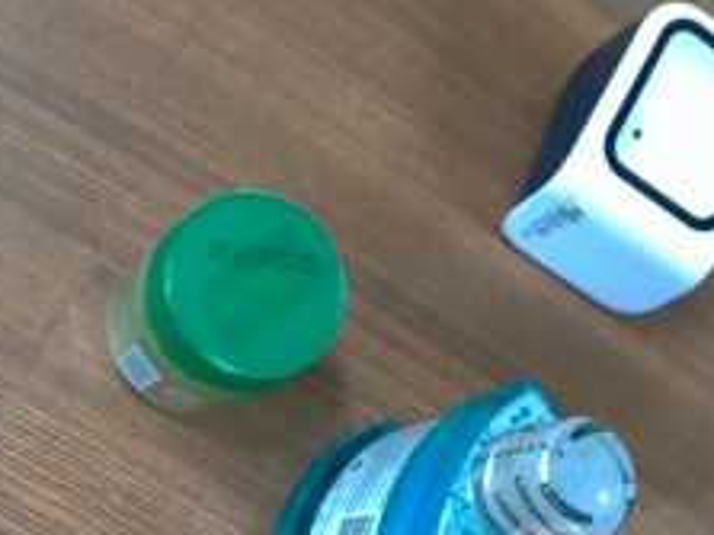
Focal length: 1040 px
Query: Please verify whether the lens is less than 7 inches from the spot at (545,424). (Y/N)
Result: N
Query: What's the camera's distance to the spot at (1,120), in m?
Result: 0.414 metres
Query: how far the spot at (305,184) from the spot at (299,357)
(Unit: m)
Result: 0.137 metres
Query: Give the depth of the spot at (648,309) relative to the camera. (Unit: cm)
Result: 51.2 centimetres
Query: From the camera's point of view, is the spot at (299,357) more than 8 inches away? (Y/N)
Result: Y
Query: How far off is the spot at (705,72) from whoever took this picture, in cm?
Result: 48.0 centimetres
